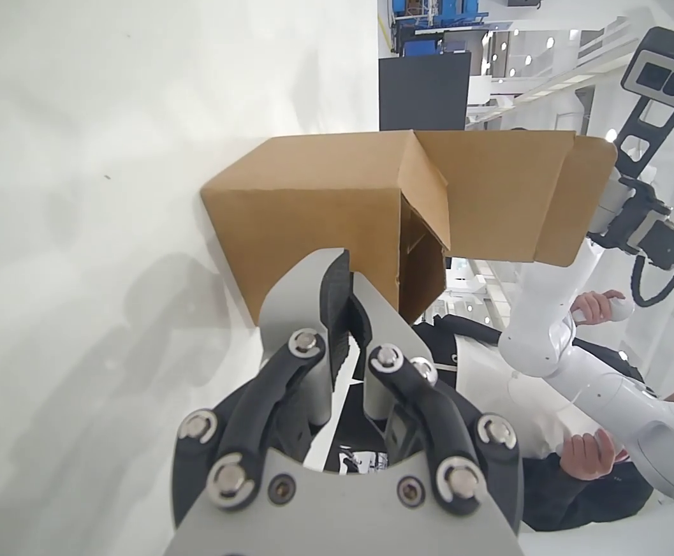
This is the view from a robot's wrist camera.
Q: How far does pixel [488, 103] lie from the point of view of this shot? Roughly is fine. Reply in plain English.
A: Its depth is about 6577 mm.
Q: Give the depth of pixel [527, 78] relative to the camera. Roughly is fine. Reply in plain English.
A: It's about 5920 mm away.
Q: Say which is more distant from the camera: pixel [512, 139] or pixel [502, 227]. Reply in plain English.
A: That's pixel [502, 227].
Q: Tell me how far into the scene pixel [565, 199] sits, measured from the camera. Roughly is fine. Reply in plain English.
A: Approximately 155 mm.
